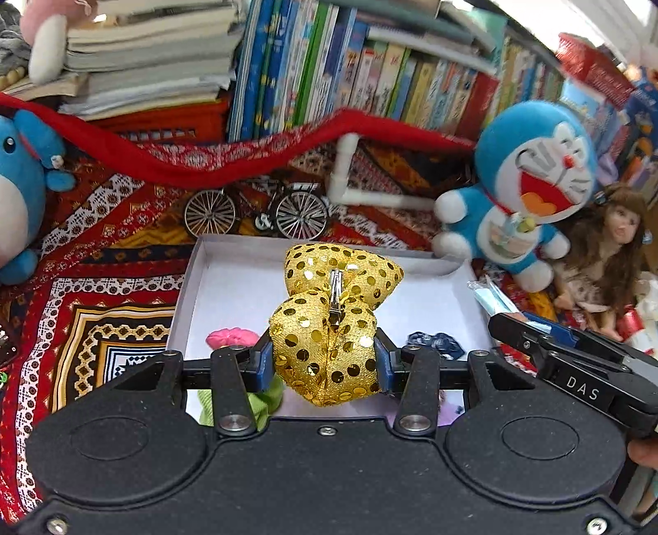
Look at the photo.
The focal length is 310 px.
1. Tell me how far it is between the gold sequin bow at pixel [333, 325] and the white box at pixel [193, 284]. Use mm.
180 mm
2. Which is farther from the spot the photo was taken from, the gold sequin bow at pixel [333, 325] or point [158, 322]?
Point [158, 322]
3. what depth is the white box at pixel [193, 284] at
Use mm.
268 mm
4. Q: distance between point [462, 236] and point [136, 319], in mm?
380 mm
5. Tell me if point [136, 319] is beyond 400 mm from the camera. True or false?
False
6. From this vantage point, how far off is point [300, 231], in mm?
361 mm
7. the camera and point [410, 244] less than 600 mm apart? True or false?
True
